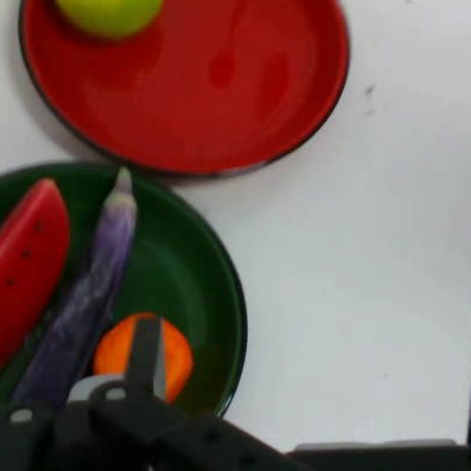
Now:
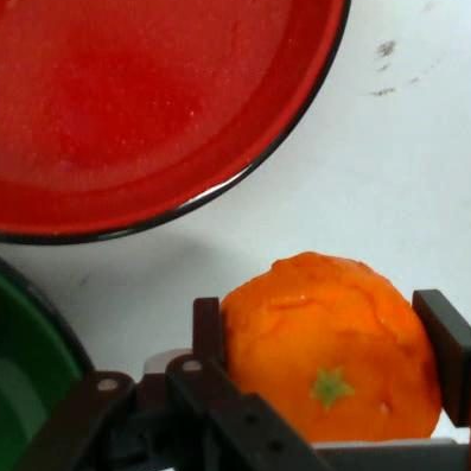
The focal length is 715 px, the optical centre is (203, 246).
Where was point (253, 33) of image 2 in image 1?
[294, 78]
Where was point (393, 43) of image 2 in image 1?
[373, 87]
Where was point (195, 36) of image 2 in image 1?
[261, 79]
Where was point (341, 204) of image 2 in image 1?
[349, 173]
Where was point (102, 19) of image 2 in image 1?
[207, 69]
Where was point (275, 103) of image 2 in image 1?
[313, 110]
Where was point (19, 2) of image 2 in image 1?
[160, 60]
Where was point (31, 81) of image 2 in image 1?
[168, 101]
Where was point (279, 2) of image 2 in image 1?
[308, 62]
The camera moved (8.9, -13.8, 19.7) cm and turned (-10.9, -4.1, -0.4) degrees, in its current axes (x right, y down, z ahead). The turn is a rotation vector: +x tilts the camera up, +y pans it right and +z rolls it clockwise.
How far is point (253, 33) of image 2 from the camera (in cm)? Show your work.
In image 1: (294, 78)
Lens distortion: small
Without the rotation = (294, 78) rotated by (10.9, 4.1, 0.4) degrees = (356, -76)
Disparity in y = -76 - 33 = -109 px
Pixels from centre = -76 - 246 = -322 px
Depth = (focal length · move down - pixels from centre · move ahead) / disparity = (715 · (-13.8) - (-322) · 19.7) / (-109) = (-9867 - (-6343.4)) / (-109) = -3523.6 / (-109) = 32.3 cm
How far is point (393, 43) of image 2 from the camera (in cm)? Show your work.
In image 1: (373, 87)
Lens distortion: small
Without the rotation = (373, 87) rotated by (10.9, 4.1, 0.4) degrees = (443, -68)
Disparity in y = -68 - 43 = -111 px
Pixels from centre = -68 - 246 = -314 px
Depth = (focal length · move down - pixels from centre · move ahead) / disparity = (715 · (-13.8) - (-314) · 19.7) / (-111) = (-9867 - (-6185.8)) / (-111) = -3681.2 / (-111) = 33.2 cm
